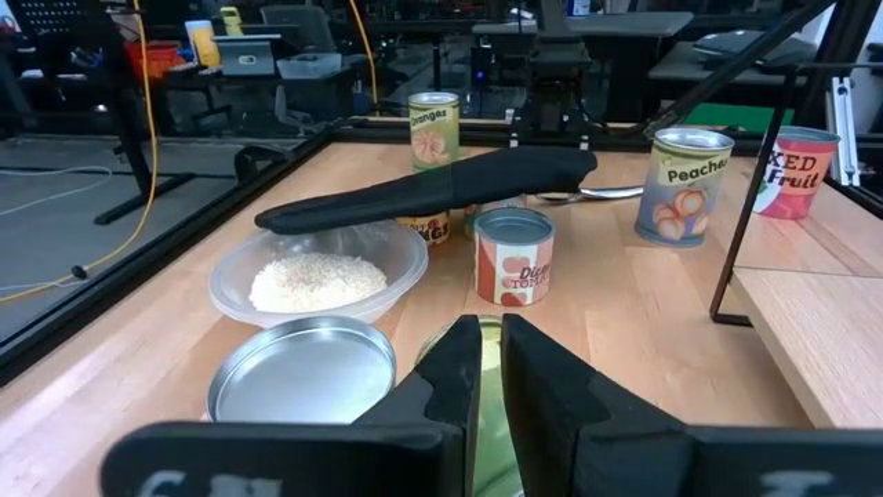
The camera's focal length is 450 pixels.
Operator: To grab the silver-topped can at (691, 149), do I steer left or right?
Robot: The silver-topped can at (691, 149) is positioned to the gripper's right.
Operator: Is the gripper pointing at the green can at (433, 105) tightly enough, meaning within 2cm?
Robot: No
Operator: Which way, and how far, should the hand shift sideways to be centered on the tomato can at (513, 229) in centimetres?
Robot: The lateral offset of the tomato can at (513, 229) from the gripper fingertips is 4.2cm right.
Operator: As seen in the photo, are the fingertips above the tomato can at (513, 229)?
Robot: No.
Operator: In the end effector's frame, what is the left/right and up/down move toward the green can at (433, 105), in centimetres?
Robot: Aligning the claw with the green can at (433, 105) in the tool frame takes 2.4cm left and 4.1cm up.
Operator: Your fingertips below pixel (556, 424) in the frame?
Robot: No.
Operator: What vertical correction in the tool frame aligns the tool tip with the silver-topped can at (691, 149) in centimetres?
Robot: According to the wrist camera, the silver-topped can at (691, 149) sits relative to the claw's center line at 0.8cm up.
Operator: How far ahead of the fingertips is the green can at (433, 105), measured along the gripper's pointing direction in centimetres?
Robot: The gripper's remaining advance to be level with the green can at (433, 105) is 42.2cm.
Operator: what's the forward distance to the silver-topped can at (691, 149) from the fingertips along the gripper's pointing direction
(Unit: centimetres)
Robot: Measured along the approach axis, the fingertips are short of the silver-topped can at (691, 149) by 30.0cm.
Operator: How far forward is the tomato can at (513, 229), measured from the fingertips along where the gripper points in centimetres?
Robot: Looking down the gripper's axis, the fingertips are behind the tomato can at (513, 229) by 23.5cm.
